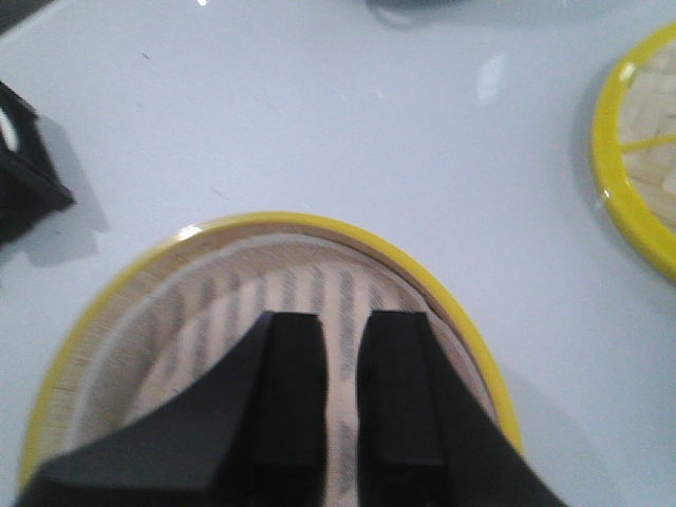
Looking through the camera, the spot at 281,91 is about 44.8 centimetres away.
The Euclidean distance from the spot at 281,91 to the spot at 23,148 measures 21.7 centimetres.
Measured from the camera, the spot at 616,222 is 34.6 centimetres away.
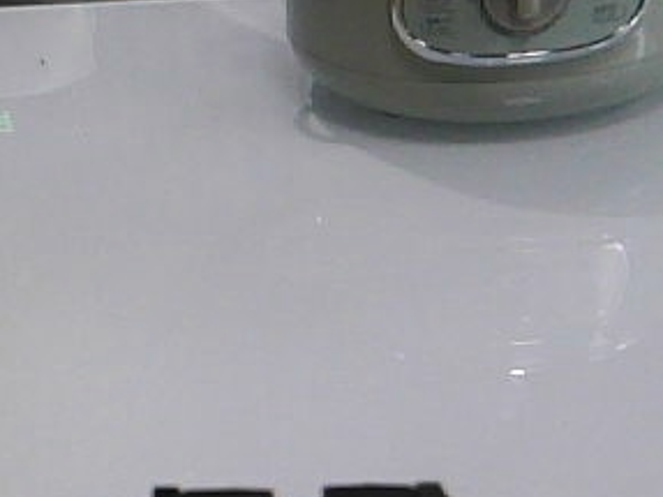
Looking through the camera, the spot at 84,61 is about 76.5 centimetres away.
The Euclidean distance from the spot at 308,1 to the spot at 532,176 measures 15.5 centimetres.
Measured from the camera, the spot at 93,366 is 44.2 centimetres away.
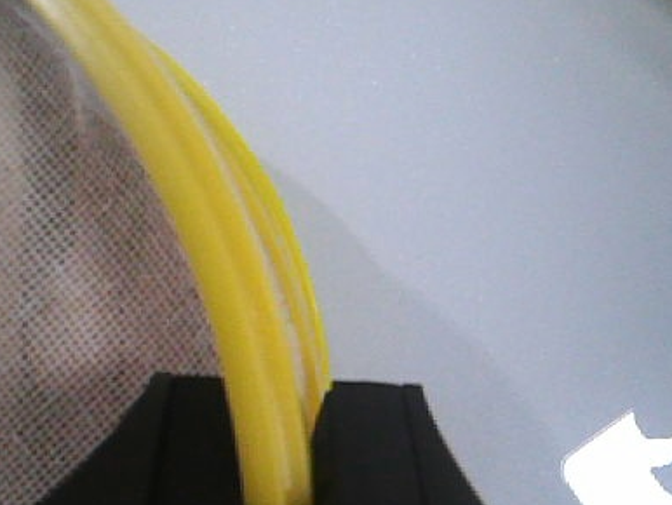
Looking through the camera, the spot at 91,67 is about 9.6 centimetres away.
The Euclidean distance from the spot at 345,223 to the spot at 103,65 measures 15.0 centimetres.
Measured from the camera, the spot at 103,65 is 9.6 centimetres away.
